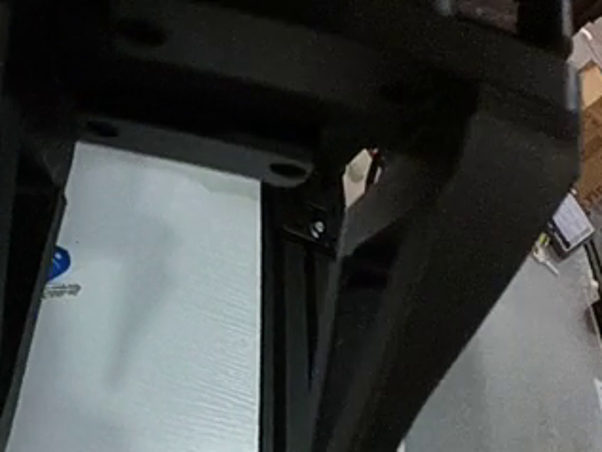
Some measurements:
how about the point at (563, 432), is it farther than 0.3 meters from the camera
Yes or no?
yes

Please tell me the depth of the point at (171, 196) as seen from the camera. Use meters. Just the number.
0.484

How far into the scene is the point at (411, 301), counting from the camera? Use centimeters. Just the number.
8.9

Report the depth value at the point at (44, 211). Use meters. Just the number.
0.117

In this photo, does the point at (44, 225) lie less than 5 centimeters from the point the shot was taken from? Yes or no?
no

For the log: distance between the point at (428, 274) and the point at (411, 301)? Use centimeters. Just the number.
0.4

